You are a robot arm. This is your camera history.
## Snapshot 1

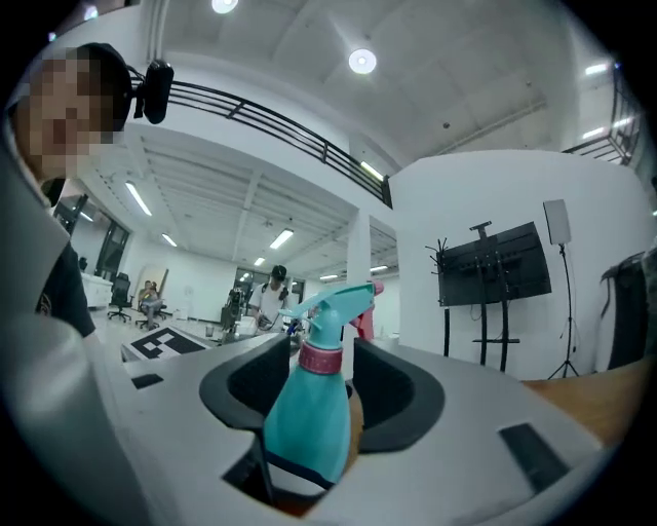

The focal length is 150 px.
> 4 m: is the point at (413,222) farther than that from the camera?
no
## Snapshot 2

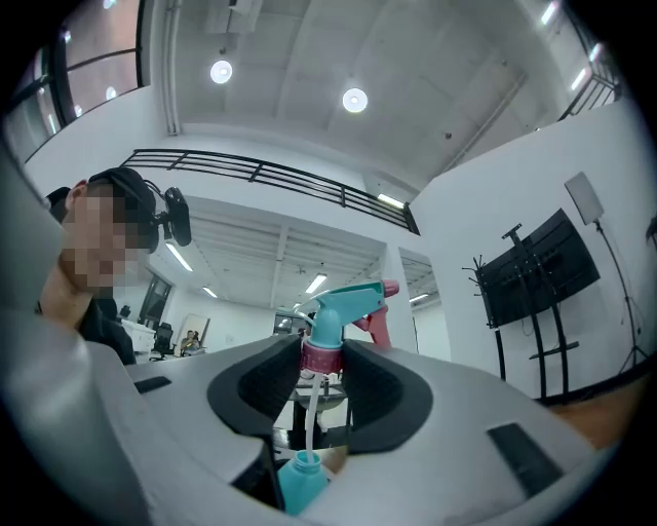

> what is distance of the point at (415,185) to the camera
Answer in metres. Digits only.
3.55
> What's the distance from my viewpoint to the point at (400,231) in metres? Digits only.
2.44
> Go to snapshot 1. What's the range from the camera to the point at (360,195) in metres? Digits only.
2.29
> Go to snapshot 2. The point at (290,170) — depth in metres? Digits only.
2.39
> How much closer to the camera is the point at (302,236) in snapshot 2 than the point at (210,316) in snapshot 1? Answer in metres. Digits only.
2.22
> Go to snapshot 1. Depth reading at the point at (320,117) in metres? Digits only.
2.75
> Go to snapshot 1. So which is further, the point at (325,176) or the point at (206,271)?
point at (206,271)
